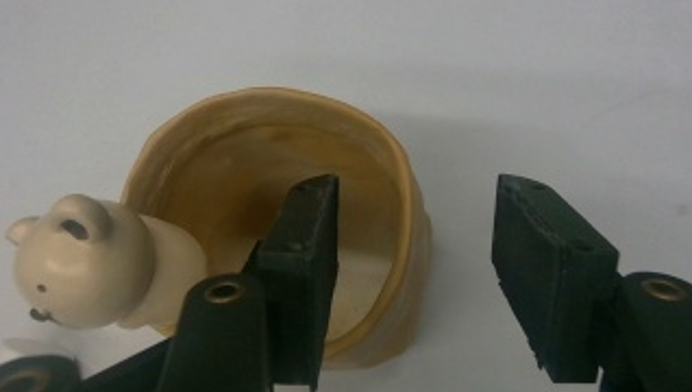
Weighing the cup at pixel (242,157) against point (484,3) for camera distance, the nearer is the cup at pixel (242,157).
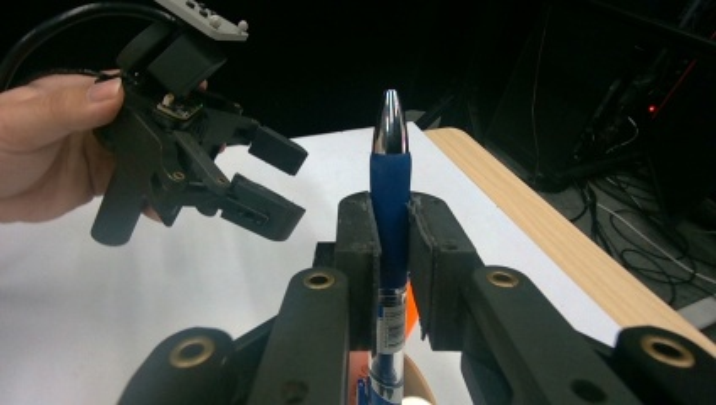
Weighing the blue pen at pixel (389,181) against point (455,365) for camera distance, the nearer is the blue pen at pixel (389,181).
